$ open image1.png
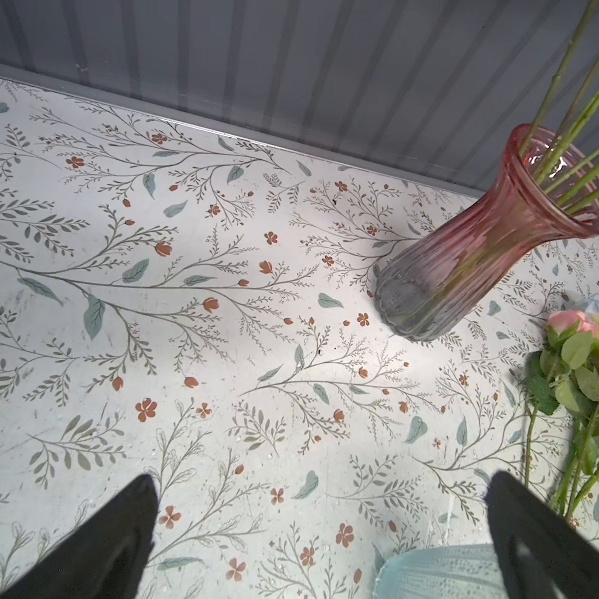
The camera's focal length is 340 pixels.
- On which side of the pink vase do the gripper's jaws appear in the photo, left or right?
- left
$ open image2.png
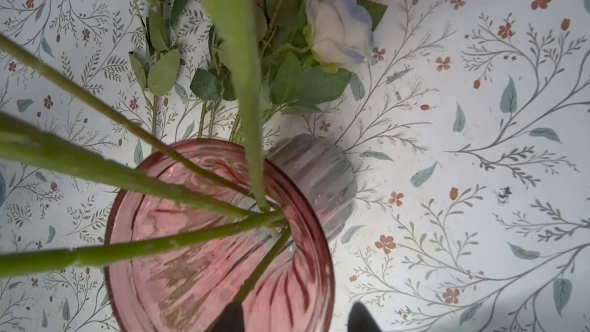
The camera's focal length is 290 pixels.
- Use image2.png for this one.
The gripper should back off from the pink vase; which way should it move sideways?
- right
